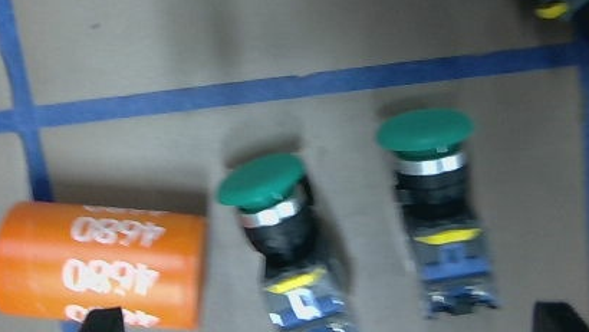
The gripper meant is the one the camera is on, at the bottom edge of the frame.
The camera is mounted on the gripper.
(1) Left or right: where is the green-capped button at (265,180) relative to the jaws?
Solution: Left.
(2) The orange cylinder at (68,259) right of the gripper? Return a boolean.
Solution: False
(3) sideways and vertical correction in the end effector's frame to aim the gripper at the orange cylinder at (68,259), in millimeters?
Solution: Left: 91mm, then down: 22mm.
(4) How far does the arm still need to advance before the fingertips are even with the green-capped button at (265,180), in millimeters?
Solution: 104mm.
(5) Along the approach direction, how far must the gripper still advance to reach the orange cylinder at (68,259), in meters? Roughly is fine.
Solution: 0.09m.
